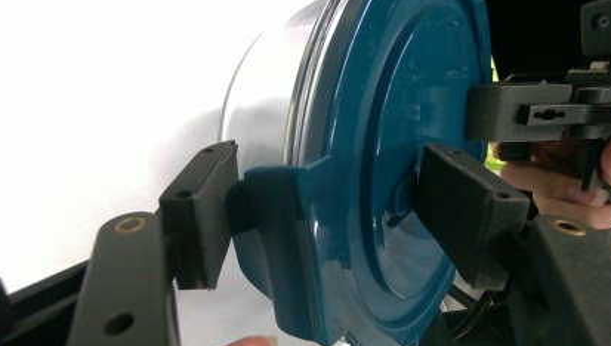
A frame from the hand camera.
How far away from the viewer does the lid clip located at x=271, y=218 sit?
approx. 8.4 centimeters

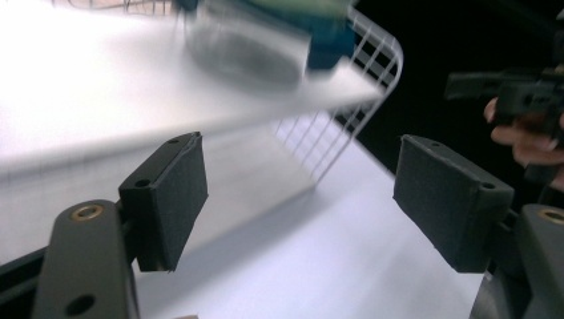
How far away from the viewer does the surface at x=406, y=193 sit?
approx. 10.2 centimeters

